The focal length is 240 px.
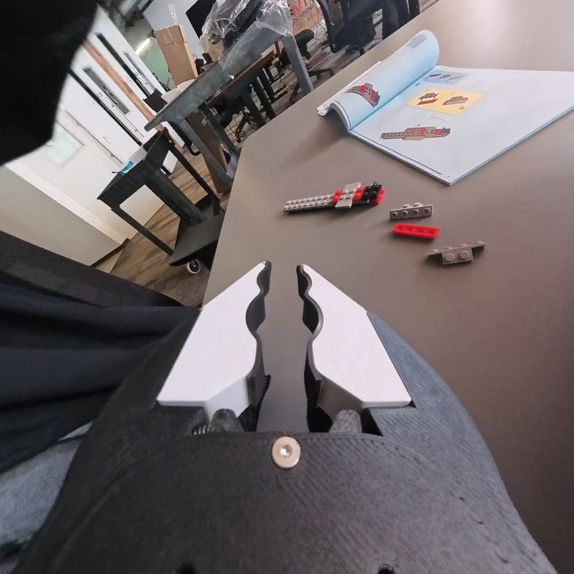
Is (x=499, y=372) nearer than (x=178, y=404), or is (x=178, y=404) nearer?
(x=178, y=404)

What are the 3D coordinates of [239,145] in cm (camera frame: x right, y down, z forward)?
(-68.6, -201.9, 344.2)

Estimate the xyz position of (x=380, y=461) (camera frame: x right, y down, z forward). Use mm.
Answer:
(19, 36, 50)

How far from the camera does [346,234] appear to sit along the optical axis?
0.230 meters

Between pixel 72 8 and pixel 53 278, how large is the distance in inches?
9.85

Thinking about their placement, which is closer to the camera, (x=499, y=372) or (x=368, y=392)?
(x=368, y=392)

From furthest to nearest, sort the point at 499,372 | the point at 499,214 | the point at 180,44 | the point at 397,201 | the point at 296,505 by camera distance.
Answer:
1. the point at 180,44
2. the point at 397,201
3. the point at 499,214
4. the point at 499,372
5. the point at 296,505

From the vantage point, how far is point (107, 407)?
0.203ft

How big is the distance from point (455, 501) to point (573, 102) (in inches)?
11.30

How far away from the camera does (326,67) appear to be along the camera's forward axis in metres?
3.460

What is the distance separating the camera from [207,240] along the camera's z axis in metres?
0.477

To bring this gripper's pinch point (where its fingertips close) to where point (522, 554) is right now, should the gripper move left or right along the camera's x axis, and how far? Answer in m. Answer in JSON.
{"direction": "right", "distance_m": 0.042}

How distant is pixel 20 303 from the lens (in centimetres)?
19.6

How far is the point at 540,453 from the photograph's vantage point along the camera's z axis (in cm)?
9.9

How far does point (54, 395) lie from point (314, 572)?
8.78 inches

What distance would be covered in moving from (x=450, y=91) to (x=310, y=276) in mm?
305

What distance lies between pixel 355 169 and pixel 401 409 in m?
0.279

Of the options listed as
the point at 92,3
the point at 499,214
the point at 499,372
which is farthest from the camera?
the point at 499,214

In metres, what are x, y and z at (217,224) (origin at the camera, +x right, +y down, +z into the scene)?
(-0.140, -0.125, 0.484)

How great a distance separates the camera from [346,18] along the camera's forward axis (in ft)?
7.179

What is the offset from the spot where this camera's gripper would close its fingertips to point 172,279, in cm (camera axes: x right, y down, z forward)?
(-106.7, -5.1, 209.1)

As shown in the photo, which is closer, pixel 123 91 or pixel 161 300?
pixel 161 300

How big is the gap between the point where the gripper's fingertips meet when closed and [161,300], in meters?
0.300

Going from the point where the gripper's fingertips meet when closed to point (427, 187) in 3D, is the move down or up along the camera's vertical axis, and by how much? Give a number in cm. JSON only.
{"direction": "up", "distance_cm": 7.2}

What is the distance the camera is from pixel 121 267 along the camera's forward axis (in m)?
3.338

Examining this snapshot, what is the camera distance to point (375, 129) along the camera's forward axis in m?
0.303

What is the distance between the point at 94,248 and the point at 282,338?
4.516 metres
